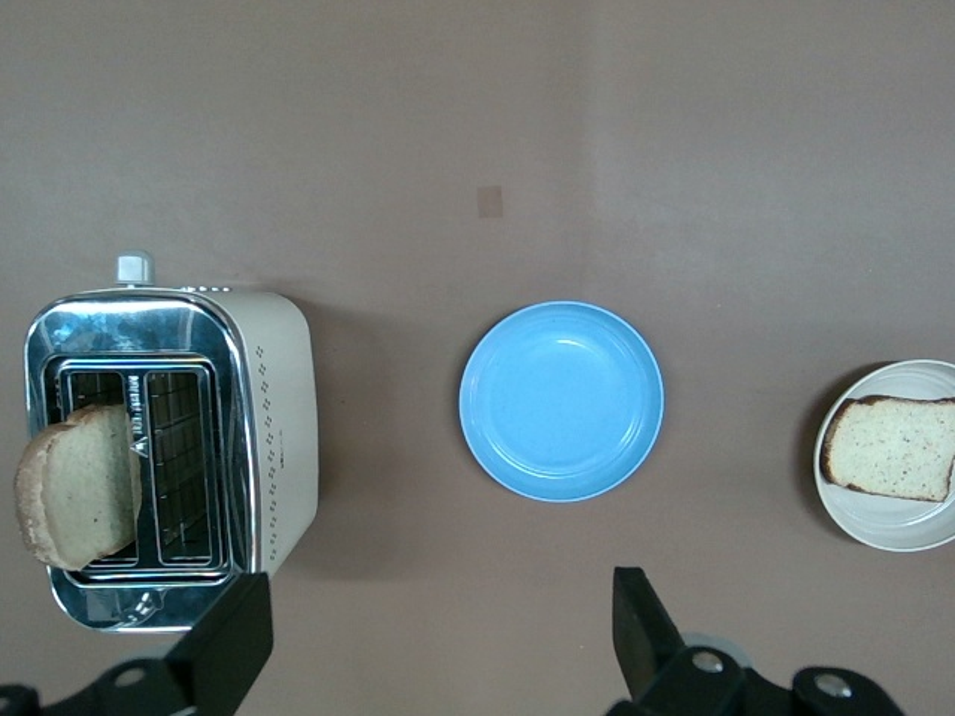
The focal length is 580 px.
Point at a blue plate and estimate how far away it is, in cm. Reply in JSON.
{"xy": [561, 387], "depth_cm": 57.4}
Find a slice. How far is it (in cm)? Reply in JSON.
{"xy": [78, 488], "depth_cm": 37.6}
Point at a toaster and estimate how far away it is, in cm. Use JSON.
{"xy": [211, 372], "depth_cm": 39.2}
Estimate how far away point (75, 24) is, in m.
0.530
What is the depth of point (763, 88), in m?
0.548
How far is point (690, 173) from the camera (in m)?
0.557
